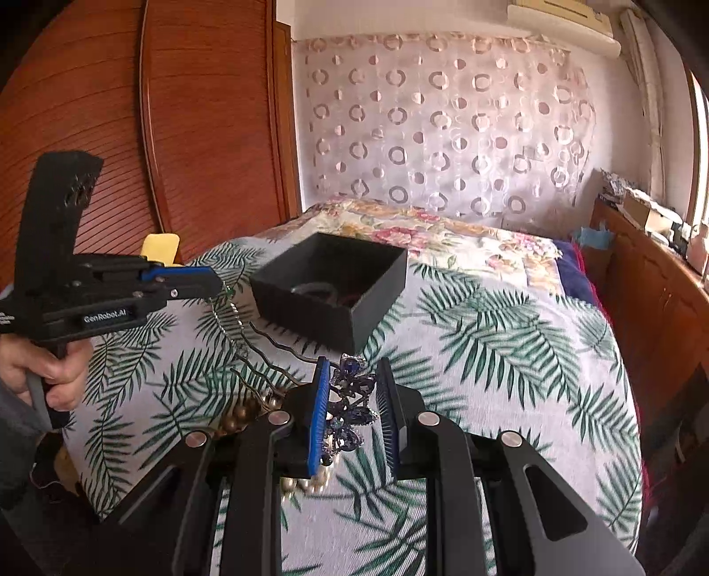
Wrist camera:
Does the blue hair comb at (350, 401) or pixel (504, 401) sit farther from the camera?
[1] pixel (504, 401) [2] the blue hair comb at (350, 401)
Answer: [1]
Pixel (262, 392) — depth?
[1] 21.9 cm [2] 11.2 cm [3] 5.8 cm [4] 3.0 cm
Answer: [1]
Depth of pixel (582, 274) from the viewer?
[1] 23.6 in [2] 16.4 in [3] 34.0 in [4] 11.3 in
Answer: [3]
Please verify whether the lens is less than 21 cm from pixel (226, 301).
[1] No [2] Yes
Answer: [1]
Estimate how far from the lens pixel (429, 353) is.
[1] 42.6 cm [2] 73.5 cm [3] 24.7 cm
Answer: [3]
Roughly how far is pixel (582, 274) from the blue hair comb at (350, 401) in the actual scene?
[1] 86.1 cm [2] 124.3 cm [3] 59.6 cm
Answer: [2]
